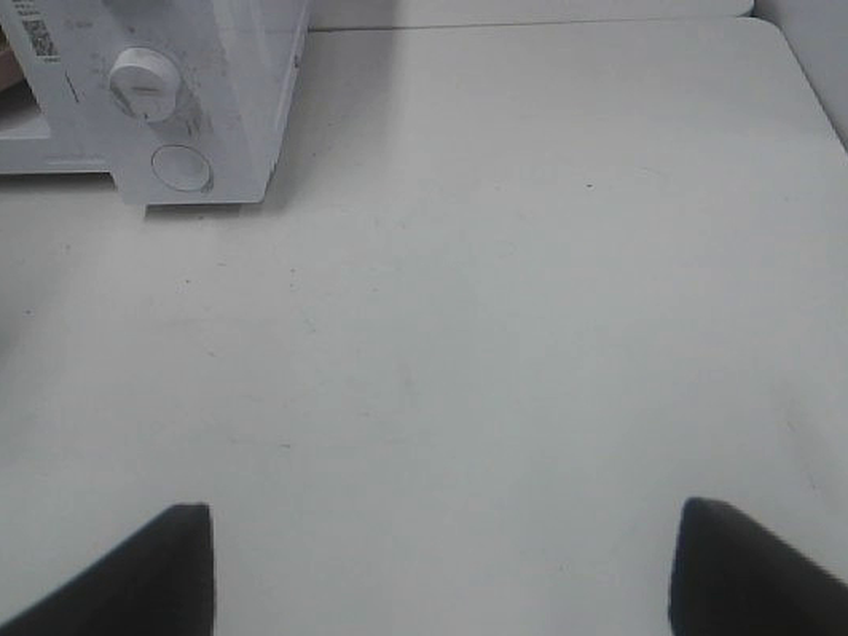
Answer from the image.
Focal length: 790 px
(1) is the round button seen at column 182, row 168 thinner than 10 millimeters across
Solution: No.
